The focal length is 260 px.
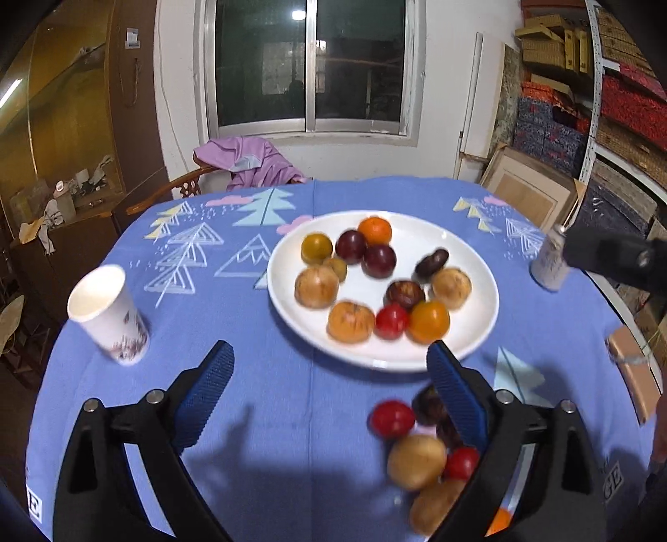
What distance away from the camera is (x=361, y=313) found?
0.709 feet

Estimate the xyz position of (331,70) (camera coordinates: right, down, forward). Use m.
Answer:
(0.009, -1.090, 1.051)

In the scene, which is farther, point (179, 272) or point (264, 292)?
point (179, 272)

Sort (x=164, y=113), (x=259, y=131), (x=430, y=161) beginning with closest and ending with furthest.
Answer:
1. (x=164, y=113)
2. (x=259, y=131)
3. (x=430, y=161)

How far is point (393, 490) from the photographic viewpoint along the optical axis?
5.16 inches

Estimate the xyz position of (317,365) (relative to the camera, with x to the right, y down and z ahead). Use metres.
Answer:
(-0.011, 0.080, 0.217)

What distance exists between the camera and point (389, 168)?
4.384ft

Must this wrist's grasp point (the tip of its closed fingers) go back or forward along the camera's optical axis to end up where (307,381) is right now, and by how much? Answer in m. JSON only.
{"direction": "forward", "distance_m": 0.074}

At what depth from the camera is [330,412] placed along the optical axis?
183 mm

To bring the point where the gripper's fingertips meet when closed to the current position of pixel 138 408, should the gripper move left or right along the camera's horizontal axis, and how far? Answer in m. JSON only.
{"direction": "left", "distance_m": 0.061}

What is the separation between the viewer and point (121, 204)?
2.377 feet

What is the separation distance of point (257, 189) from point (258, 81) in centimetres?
103.5

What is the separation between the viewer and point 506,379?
19.5cm

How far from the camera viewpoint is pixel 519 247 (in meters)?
0.382

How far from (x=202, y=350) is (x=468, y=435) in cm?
23.4

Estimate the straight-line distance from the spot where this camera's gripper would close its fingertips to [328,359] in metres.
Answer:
0.101

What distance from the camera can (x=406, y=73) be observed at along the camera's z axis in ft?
3.482

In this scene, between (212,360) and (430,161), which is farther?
(430,161)

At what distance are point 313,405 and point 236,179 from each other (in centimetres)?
101.5

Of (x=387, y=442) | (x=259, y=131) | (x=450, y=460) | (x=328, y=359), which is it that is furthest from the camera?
(x=259, y=131)

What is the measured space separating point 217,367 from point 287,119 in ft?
4.732

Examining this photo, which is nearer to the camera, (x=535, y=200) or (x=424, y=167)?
(x=535, y=200)

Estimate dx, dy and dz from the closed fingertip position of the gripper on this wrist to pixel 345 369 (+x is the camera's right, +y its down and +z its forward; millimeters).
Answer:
(14, 48, 84)

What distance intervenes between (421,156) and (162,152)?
1.447 m

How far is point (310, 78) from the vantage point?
3.446 ft

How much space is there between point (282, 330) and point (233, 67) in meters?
1.460

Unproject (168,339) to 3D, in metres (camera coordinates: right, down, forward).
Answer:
(-0.172, 0.069, 0.228)
